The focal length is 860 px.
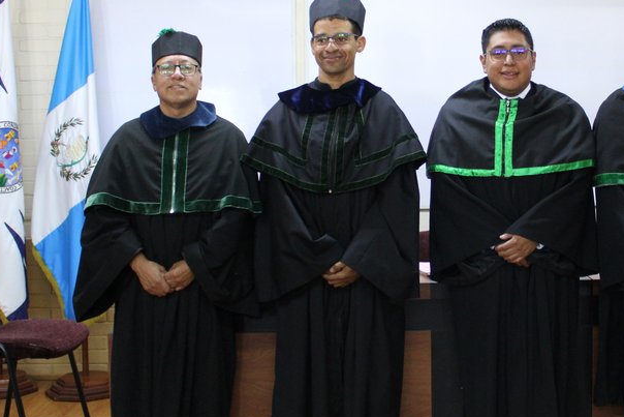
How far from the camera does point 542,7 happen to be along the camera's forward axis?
15.6 feet

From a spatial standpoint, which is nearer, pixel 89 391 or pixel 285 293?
pixel 285 293

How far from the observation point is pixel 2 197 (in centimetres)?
486

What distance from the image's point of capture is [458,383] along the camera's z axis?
3230 millimetres

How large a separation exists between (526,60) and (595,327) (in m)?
1.04

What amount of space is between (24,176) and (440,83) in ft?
7.93

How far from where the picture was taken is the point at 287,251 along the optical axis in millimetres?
3057

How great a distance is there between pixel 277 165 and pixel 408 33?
2.00 meters

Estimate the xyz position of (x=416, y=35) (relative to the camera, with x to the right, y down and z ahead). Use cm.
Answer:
(59, -98, 481)

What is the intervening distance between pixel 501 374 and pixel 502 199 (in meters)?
0.61

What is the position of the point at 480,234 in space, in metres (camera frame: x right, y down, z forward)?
(0.58, 0.09, 2.94)

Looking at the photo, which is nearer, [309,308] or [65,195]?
[309,308]

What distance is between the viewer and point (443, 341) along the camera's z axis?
3240mm

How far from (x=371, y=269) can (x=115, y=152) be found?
106 cm

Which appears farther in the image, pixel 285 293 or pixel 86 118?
pixel 86 118

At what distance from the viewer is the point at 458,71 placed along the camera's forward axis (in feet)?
15.8

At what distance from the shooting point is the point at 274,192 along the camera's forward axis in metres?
3.12

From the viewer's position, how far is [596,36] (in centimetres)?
474

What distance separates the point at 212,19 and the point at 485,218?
2.53 m

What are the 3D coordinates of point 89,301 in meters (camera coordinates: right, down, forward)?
(-0.78, 0.33, 3.23)

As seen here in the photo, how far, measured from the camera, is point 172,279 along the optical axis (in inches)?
123
